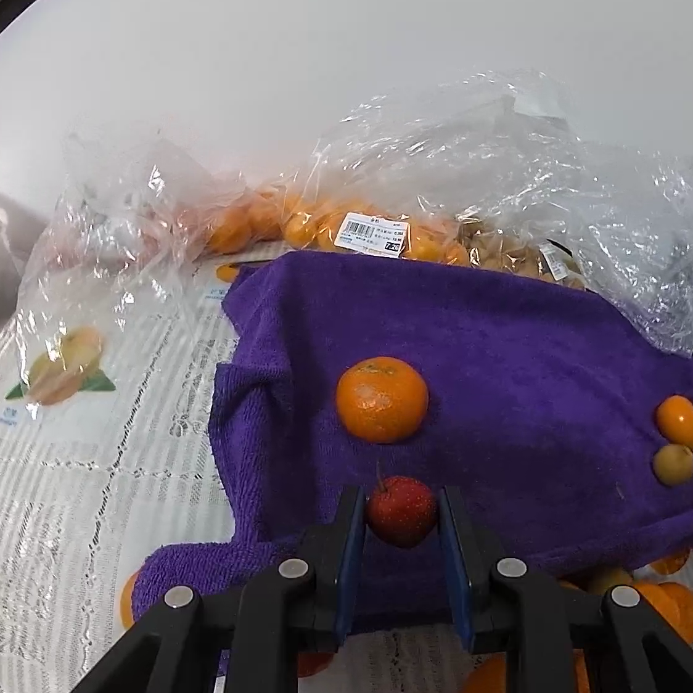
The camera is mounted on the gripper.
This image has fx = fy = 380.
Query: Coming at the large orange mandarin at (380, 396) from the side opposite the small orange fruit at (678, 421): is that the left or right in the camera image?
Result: left
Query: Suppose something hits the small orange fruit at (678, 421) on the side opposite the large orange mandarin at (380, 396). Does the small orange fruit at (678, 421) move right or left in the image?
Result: left
